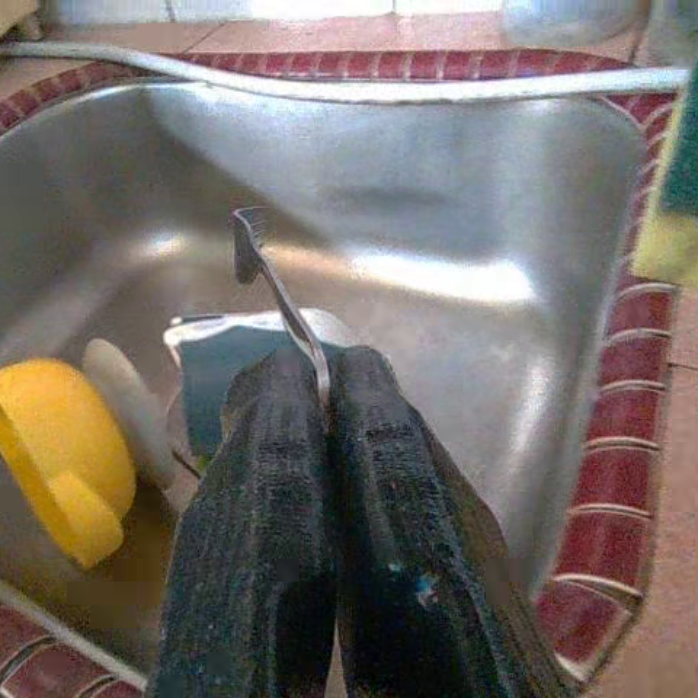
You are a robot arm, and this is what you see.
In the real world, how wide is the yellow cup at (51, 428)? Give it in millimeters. Probably around 59 mm.
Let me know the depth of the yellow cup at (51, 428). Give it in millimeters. Maybe 269 mm.
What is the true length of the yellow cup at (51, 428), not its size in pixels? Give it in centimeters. It's about 10.2 cm long.
